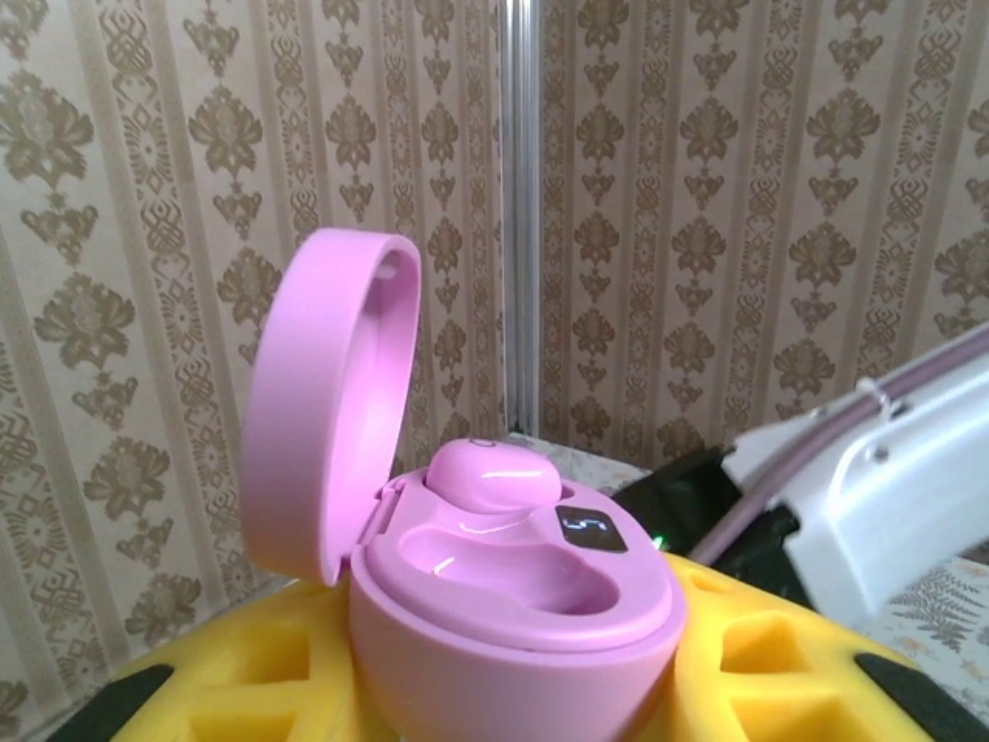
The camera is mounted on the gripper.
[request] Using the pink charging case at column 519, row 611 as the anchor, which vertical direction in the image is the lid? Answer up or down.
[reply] Up
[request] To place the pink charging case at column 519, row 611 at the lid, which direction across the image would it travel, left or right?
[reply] Left
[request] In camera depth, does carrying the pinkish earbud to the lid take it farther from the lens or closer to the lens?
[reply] Closer
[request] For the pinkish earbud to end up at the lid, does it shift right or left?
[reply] Left
